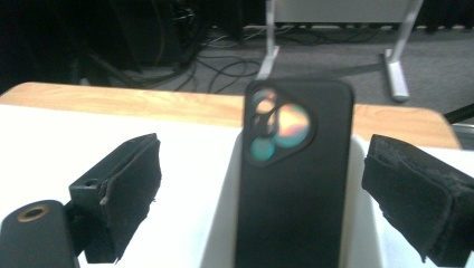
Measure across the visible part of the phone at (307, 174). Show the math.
Actual size ≈ 7.5 cm
Edges: (240, 170), (345, 177)
Size in the image = √((345 - 240)² + (177 - 170)²) = 105 px
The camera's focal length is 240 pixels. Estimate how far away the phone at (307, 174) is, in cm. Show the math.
Distance = focal length × actual size / size in the image = 240 × 7.5 / 105 = 17.1 cm
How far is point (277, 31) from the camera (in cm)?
191.9
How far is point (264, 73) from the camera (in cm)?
151.2
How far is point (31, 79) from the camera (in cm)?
117.6
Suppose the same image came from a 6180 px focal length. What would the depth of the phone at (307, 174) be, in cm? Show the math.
Distance = focal length × actual size / size in the image = 6180 × 7.5 / 105 = 441.4 cm
